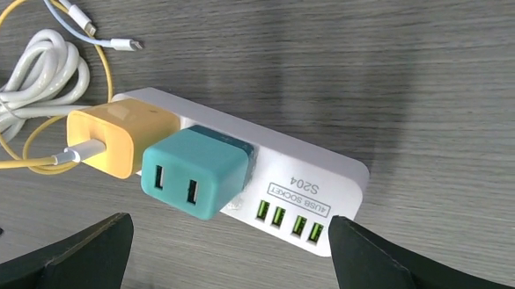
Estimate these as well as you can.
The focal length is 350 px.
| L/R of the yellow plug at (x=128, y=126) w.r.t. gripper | Left. |
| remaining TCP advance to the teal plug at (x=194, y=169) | 0.016 m. |
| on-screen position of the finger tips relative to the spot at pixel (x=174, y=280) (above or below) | Above. |
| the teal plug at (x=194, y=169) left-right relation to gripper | Left. |
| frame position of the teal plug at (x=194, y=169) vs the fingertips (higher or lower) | Higher. |
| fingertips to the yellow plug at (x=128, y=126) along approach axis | 0.043 m. |
